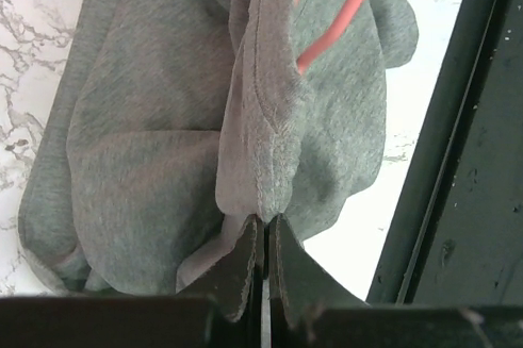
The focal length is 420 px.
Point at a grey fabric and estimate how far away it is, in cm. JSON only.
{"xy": [198, 132], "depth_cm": 25.0}
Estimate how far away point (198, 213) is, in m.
0.23
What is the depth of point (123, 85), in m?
0.26
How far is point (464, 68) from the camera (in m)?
0.31
